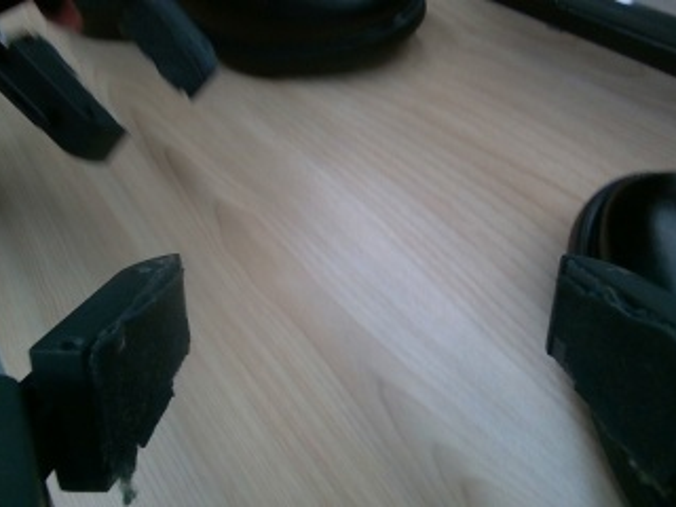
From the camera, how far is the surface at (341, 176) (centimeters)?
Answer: 24.3
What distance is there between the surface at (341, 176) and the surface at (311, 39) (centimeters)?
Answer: 9.1
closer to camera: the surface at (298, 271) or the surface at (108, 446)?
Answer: surface at (108, 446)
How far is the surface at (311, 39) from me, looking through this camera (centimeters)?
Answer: 26.9
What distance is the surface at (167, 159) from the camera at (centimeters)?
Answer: 26.7
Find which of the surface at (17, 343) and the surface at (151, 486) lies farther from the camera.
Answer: surface at (17, 343)
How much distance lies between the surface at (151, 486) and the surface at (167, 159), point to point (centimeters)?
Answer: 17.4
